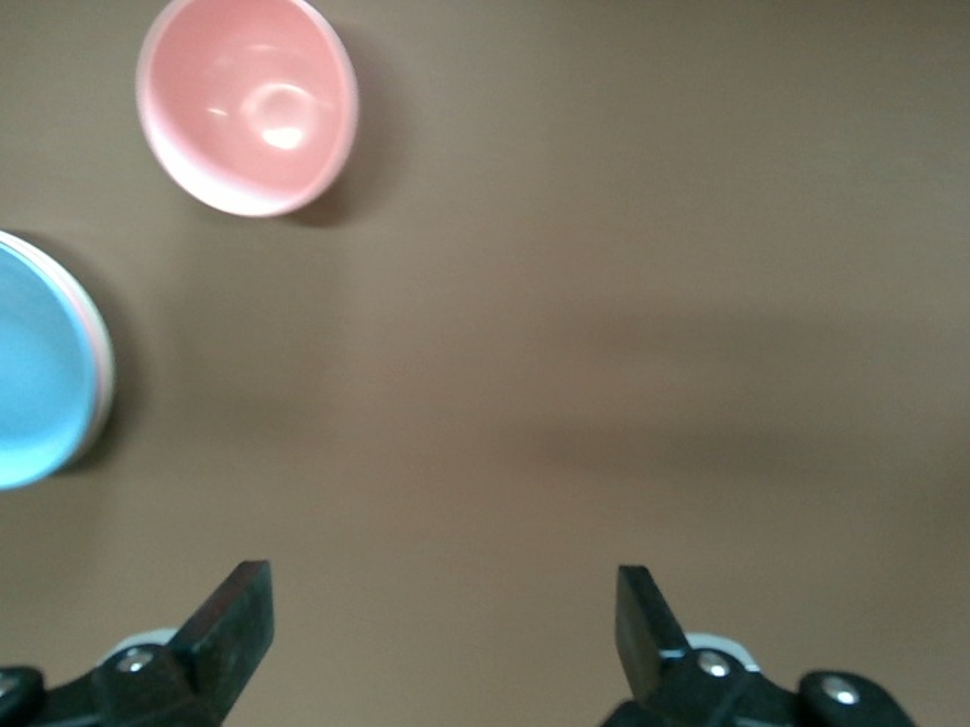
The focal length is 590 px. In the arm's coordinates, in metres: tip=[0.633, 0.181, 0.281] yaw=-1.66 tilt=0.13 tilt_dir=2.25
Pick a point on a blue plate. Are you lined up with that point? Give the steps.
Blue plate: pixel (55, 344)
Going straight down, the gripper lands at: (506, 368)
Error right in the picture ≈ -0.340 m
Error up in the picture ≈ 0.019 m
Picture right, in the arm's axes = (cos(yaw), sin(yaw)) = (cos(-1.66), sin(-1.66)) = (-0.089, -0.996)
Picture up, in the arm's axes = (-sin(yaw), cos(yaw)) = (0.996, -0.089)
Move = error right × picture right + error up × picture up = -0.340 × (-0.089, -0.996) + 0.019 × (0.996, -0.089) = (0.049, 0.337) m
New position = tip + move = (0.633, 0.181) + (0.049, 0.337) = (0.682, 0.518) m
Distance to move = √(0.049² + 0.337²) = 0.341 m
Lined up (within 0.02 m)? 0.341 ≥ 0.02, so no
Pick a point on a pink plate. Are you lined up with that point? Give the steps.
Pink plate: pixel (247, 84)
Going straight down, the gripper lands at: (506, 368)
Error right in the picture ≈ -0.174 m
Error up in the picture ≈ 0.199 m
Picture right, in the arm's axes = (cos(yaw), sin(yaw)) = (cos(-1.66), sin(-1.66)) = (-0.089, -0.996)
Picture up, in the arm's axes = (-sin(yaw), cos(yaw)) = (0.996, -0.089)
Move = error right × picture right + error up × picture up = -0.174 × (-0.089, -0.996) + 0.199 × (0.996, -0.089) = (0.214, 0.156) m
New position = tip + move = (0.633, 0.181) + (0.214, 0.156) = (0.847, 0.337) m
Distance to move = √(0.214² + 0.156²) = 0.265 m
Lined up (within 0.02 m)? 0.265 ≥ 0.02, so no
